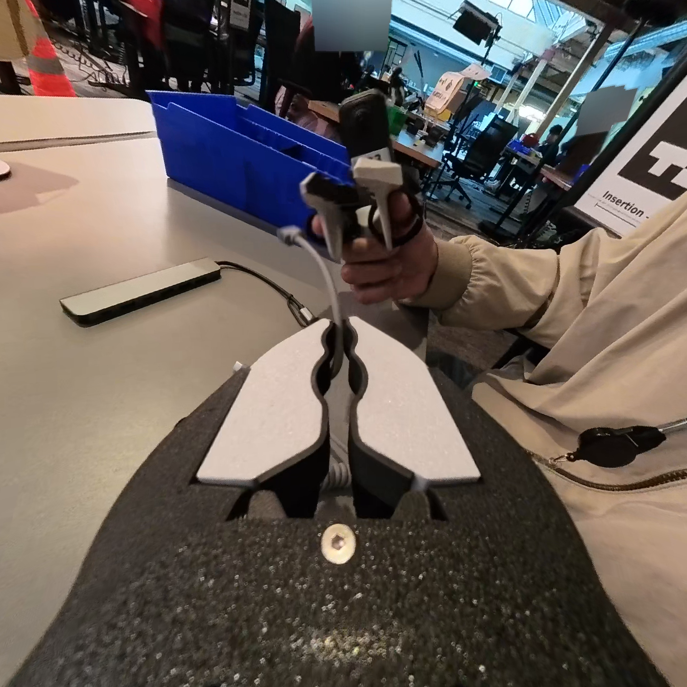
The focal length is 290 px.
Q: Range to the blue bin located at (253, 164)?
A: 39.3 cm
Q: Is the beige sleeve located at (557, 297) further back in the scene than the slim dark hub located at (141, 290)? True or false?
A: True
Q: please estimate depth for the point at (310, 144)
A: 54.1 cm
Q: From this vantage point, how far off is the point at (304, 361)?
A: 9.8 cm
Q: Would you say the point at (326, 340) is behind the point at (3, 150), depth-wise, from the camera's view? True or false?
A: False
Q: Report the depth value at the point at (299, 154).
A: 54.9 cm
Q: Which is closer: the point at (179, 76), the point at (473, 164)?
A: The point at (179, 76)
Q: The point at (310, 144) from the blue bin located at (253, 164), distance?
A: 20.6 cm
